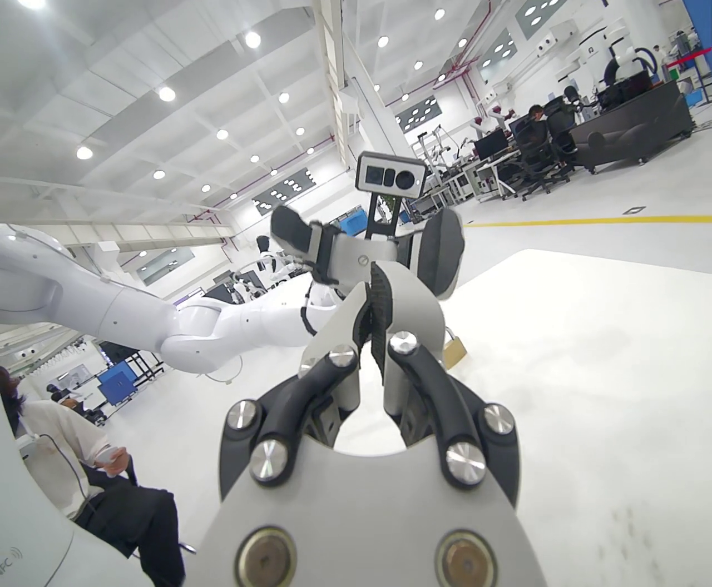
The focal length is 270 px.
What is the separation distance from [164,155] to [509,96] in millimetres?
7982

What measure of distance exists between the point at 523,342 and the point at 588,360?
3.61 inches

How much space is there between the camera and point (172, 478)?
2104mm

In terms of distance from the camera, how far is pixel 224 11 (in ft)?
9.534

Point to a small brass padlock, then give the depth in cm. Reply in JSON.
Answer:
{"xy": [452, 349], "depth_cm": 42.5}

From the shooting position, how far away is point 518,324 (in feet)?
1.395

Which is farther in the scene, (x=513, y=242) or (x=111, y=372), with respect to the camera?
(x=111, y=372)

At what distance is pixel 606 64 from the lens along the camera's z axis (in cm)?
282.1

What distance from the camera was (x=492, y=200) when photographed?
5548 millimetres

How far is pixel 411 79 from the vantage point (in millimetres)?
6658

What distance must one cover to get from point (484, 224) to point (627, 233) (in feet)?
8.215

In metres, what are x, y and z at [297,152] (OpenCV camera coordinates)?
(-1.806, -3.505, 7.218)

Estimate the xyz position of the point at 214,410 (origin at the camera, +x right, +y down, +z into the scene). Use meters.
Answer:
(-1.790, 1.588, 3.064)

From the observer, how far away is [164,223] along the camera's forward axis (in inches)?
258.78

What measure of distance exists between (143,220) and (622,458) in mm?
8243

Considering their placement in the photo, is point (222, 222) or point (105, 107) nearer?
point (105, 107)

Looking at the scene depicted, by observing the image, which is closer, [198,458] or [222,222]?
[198,458]

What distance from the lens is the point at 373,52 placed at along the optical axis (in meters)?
5.105
